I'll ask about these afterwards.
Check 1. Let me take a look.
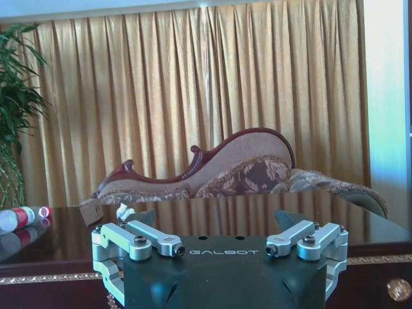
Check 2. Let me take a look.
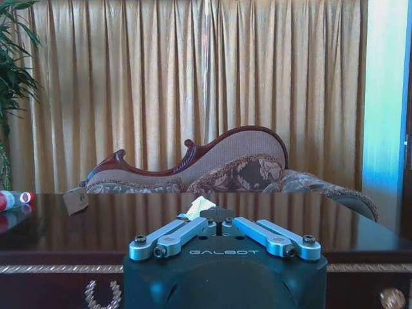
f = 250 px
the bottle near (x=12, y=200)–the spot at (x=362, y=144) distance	2.85 m
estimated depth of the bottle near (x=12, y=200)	0.71 m
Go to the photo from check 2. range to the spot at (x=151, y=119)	2.56 m
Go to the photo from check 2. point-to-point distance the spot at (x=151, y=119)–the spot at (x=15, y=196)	1.91 m
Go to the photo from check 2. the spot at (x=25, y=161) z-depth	2.57 m
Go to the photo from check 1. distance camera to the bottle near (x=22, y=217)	0.71 m
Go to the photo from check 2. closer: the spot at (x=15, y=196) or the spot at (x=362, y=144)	the spot at (x=15, y=196)
